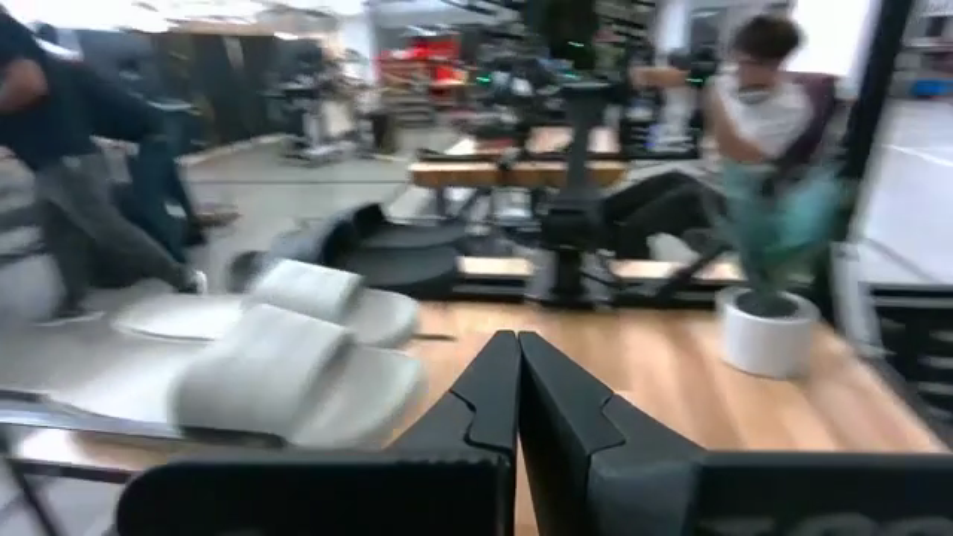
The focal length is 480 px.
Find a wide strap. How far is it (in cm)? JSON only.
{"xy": [308, 289], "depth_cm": 38.8}
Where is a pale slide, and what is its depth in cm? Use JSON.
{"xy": [286, 381], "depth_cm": 28.4}
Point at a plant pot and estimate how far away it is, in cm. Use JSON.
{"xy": [769, 343], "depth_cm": 55.7}
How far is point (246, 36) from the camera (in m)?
4.50
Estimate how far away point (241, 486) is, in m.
0.04
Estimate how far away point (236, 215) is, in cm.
412.7
